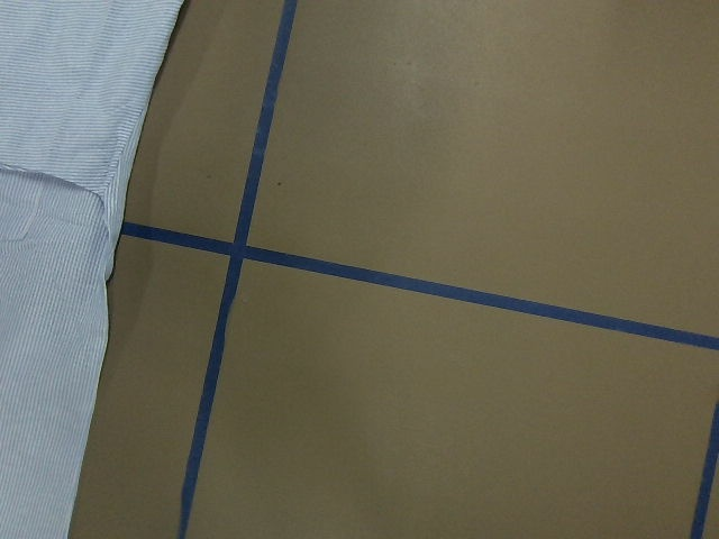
Along the camera's viewing axis, the point at x=487, y=522 is 40.6 cm out.
The depth of the point at x=683, y=266 is 41.4 cm.
From where the picture was taken, the point at x=202, y=204 is about 40.1 cm away.
The point at x=683, y=266 and the point at x=124, y=313 are 44.0 cm apart.
From the point at x=691, y=175 to the point at x=601, y=73 it is 10.9 cm.
